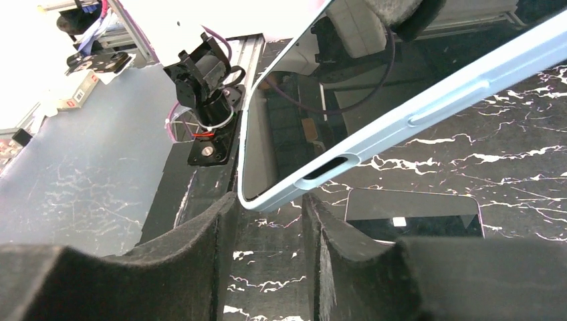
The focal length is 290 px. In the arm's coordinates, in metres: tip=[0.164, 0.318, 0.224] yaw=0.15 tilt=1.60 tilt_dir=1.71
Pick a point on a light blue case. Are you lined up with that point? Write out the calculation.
Light blue case: pixel (536, 50)
Where the gripper would land if it went straight down: (268, 197)
Error right in the picture ~ 0.071 m
Error up in the picture ~ -0.036 m, after correcting for the viewing angle (in raw pixels, the point is above the landing spot)
Picture right, in the arm's axes = (cos(yaw), sin(yaw)) = (cos(0.15), sin(0.15)) = (0.989, 0.149)
Picture up, in the arm's axes = (-sin(yaw), cos(yaw)) = (-0.149, 0.989)
Move = error right * picture right + error up * picture up = 0.071 * (0.989, 0.149) + (-0.036) * (-0.149, 0.989) = (0.076, -0.025) m
Goal = tip + move = (0.164, 0.318) + (0.076, -0.025) = (0.240, 0.293) m
Length of the move = sqrt(0.076**2 + (-0.025)**2) = 0.080 m
Lined up (within 0.02 m)? 0.080 >= 0.02, so no
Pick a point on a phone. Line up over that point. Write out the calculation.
Phone: pixel (390, 214)
Where the gripper would land if it went straight down: (268, 197)
Error right in the picture ~ 0.102 m
Error up in the picture ~ 0.098 m, after correcting for the viewing angle (in raw pixels, the point is below the landing spot)
Picture right, in the arm's axes = (cos(yaw), sin(yaw)) = (cos(0.15), sin(0.15)) = (0.989, 0.149)
Picture up, in the arm's axes = (-sin(yaw), cos(yaw)) = (-0.149, 0.989)
Move = error right * picture right + error up * picture up = 0.102 * (0.989, 0.149) + 0.098 * (-0.149, 0.989) = (0.086, 0.112) m
Goal = tip + move = (0.164, 0.318) + (0.086, 0.112) = (0.250, 0.430) m
Length of the move = sqrt(0.086**2 + 0.112**2) = 0.141 m
Lined up to begin with (within 0.02 m)? 0.141 >= 0.02, so no
